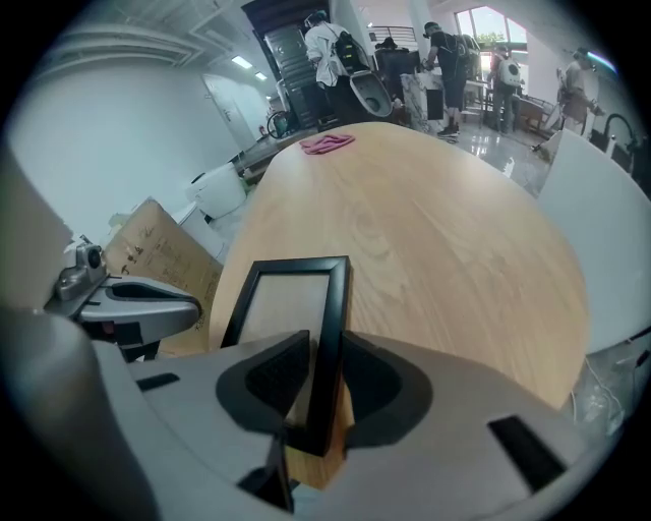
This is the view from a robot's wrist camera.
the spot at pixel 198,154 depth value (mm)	1539
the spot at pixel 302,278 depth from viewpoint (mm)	136
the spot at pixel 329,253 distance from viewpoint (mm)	163
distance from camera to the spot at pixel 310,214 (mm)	216
